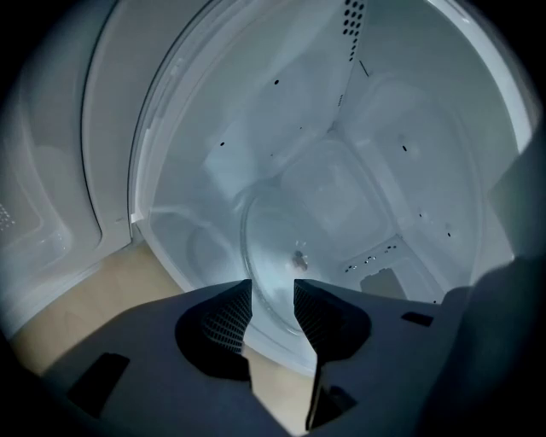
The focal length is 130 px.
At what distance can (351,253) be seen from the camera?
252 mm

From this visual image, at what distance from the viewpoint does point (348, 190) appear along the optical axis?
22.5 cm

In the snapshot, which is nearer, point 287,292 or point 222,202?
point 222,202

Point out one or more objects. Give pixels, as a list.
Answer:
- clear glass turntable plate (286, 247)

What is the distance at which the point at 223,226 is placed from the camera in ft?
0.41

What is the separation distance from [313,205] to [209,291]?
0.23 m

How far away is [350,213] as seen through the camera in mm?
235

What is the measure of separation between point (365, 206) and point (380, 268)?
0.436 ft

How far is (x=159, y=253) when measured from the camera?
0.08 metres

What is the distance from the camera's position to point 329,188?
0.23m

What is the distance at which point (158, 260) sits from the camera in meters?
0.10

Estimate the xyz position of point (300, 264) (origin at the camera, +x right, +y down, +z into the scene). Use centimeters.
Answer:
(4.4, 7.3, 19.6)

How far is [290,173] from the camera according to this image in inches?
9.78

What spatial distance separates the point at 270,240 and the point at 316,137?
201 mm

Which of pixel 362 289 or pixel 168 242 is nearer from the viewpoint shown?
pixel 168 242

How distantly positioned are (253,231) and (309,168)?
166 mm

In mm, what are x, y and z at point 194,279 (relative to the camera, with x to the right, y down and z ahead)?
(-58, 46, 82)

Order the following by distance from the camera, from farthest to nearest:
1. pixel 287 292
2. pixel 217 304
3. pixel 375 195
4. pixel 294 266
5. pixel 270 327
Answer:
pixel 375 195, pixel 294 266, pixel 287 292, pixel 270 327, pixel 217 304
